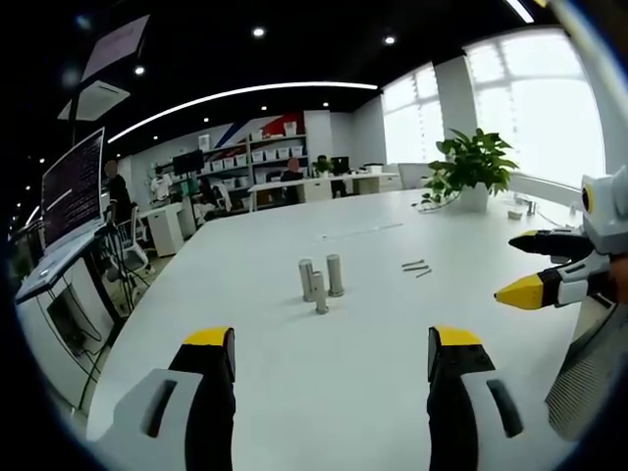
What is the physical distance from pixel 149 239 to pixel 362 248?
145.59 inches

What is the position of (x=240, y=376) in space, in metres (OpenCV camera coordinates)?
(-0.094, 0.151, 0.178)

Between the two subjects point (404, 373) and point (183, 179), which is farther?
point (183, 179)

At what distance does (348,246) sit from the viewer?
502 millimetres

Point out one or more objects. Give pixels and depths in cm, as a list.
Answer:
- metal pins (321, 283): 27.1 cm

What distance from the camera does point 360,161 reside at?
18.459ft

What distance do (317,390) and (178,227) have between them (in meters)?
3.710

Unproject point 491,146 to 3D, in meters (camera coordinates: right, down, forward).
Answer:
(0.664, -0.373, 0.578)

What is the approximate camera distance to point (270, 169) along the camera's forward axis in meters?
5.017

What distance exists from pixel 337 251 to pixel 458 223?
44.8 centimetres

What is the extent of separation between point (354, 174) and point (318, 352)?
368.6 centimetres

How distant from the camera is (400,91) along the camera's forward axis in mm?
3300

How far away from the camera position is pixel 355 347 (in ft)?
0.703

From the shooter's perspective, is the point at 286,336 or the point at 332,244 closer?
the point at 286,336

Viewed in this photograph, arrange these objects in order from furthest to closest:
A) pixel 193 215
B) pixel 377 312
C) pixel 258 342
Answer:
pixel 193 215 > pixel 377 312 > pixel 258 342

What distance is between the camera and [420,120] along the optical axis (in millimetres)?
3053

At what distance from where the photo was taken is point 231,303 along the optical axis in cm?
31.2

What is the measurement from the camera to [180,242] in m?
2.859
